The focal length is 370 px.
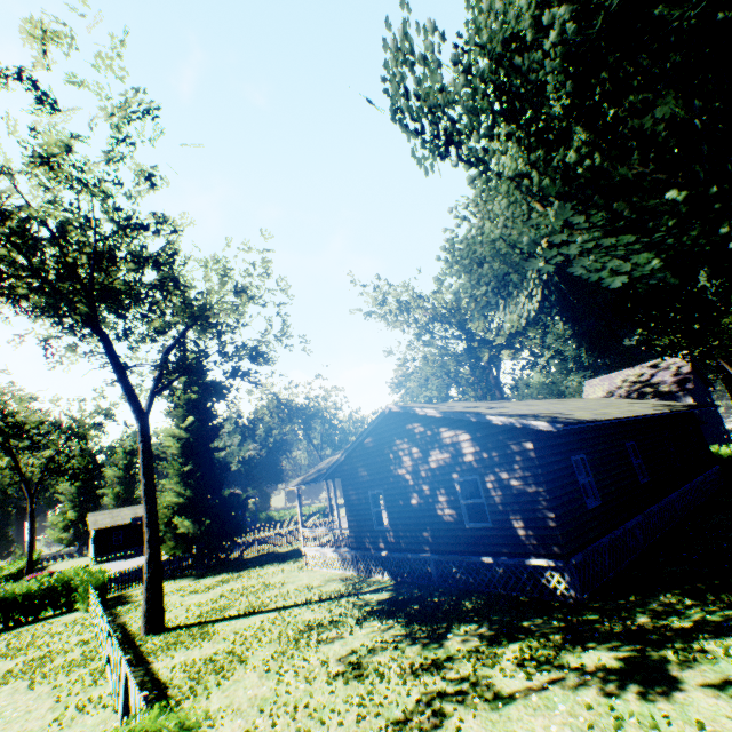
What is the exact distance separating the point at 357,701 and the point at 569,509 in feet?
24.2

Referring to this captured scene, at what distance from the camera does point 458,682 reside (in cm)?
715

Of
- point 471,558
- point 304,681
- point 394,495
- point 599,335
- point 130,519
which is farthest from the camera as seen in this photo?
point 130,519

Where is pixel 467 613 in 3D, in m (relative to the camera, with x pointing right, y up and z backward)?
(2.83, -6.93, -10.24)

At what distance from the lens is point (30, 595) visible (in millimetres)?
20641

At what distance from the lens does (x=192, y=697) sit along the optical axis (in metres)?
8.55

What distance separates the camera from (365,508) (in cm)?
1648

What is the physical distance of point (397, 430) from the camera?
1506 cm

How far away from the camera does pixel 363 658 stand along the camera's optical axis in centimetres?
885

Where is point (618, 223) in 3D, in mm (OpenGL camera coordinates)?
(8533, 4818, -12383)

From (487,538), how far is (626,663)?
4.96 metres

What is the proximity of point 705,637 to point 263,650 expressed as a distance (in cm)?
1043

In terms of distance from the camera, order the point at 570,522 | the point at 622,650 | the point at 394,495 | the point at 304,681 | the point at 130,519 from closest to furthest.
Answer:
1. the point at 622,650
2. the point at 304,681
3. the point at 570,522
4. the point at 394,495
5. the point at 130,519

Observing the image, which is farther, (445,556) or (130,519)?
(130,519)

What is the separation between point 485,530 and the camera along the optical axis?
11.7 m

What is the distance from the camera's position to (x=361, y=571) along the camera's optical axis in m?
17.4

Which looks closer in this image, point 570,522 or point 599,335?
point 570,522

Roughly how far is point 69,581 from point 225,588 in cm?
1058

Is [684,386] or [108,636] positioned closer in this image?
[108,636]

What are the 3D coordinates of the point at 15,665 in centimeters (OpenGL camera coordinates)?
(-1259, -1074, -1314)

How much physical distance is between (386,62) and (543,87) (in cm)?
463

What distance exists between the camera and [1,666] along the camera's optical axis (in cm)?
1350

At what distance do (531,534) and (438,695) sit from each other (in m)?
5.18
